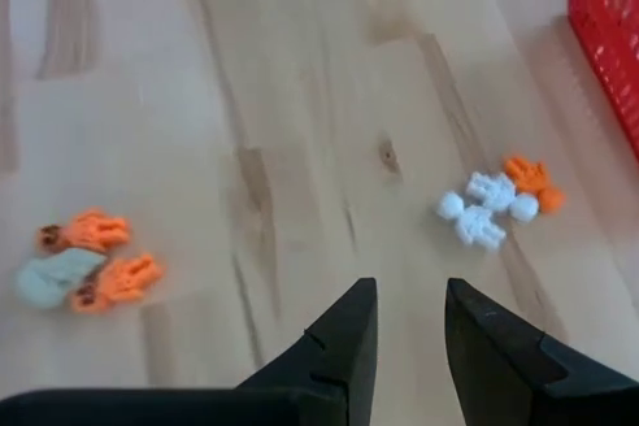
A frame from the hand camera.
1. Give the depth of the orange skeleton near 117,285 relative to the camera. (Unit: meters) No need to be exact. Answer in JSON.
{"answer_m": 0.18}
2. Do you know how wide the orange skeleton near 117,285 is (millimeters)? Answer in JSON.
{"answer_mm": 17}
